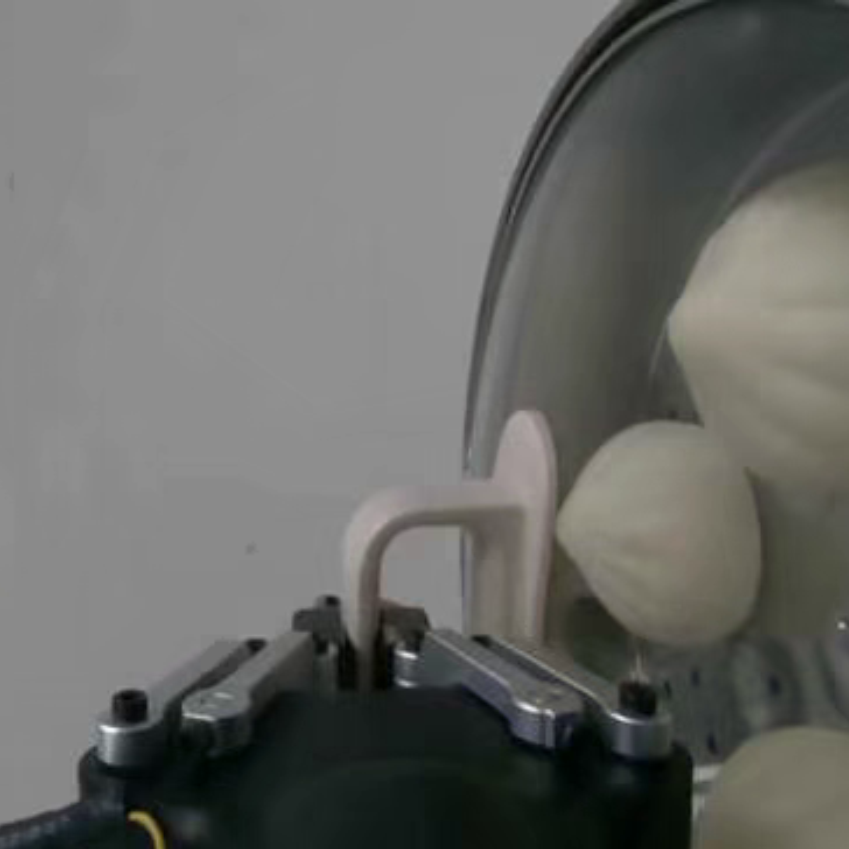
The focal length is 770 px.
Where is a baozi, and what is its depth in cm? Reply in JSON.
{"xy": [843, 325], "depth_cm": 15.8}
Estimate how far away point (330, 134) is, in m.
0.455
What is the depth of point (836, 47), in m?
0.179
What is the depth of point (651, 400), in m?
0.296
